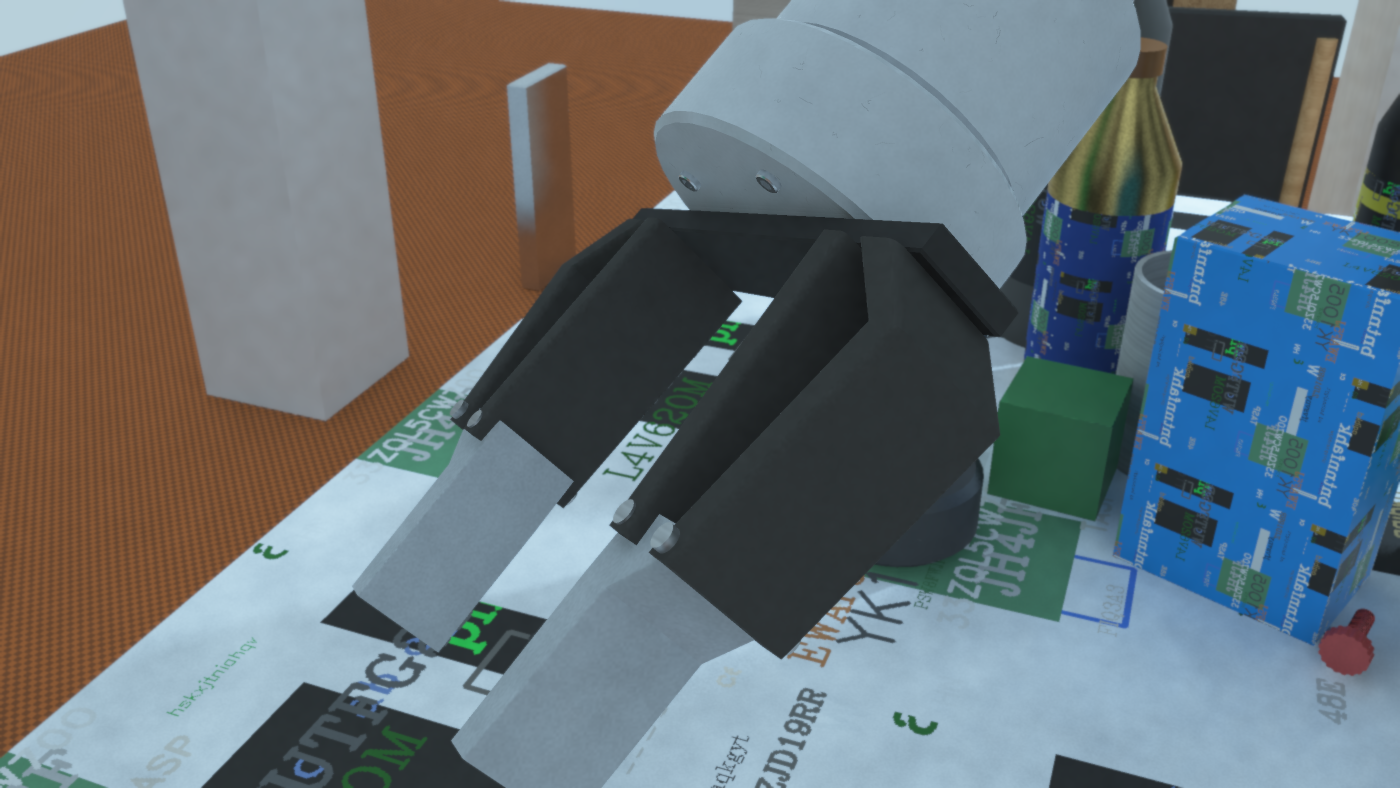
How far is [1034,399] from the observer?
60.1 centimetres

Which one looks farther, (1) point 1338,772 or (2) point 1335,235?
(2) point 1335,235

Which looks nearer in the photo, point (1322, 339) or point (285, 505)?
point (1322, 339)

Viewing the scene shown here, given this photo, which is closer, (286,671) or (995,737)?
(995,737)

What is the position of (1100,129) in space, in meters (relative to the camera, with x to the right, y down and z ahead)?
(0.198, -0.131, 0.632)

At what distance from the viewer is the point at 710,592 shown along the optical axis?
18.6cm

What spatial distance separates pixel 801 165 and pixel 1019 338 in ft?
1.870

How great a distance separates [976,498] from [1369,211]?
306 millimetres

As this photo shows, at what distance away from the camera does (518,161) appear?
2879 mm

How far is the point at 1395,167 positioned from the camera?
674 mm

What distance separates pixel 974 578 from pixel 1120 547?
0.069 metres

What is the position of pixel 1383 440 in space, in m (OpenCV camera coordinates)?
(0.261, 0.018, 0.488)

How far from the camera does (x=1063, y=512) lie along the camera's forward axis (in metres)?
0.610

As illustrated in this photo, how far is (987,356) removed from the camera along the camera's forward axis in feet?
0.671

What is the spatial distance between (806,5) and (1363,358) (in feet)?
1.063

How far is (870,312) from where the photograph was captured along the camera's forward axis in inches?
7.43

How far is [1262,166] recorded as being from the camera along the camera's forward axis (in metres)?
1.922
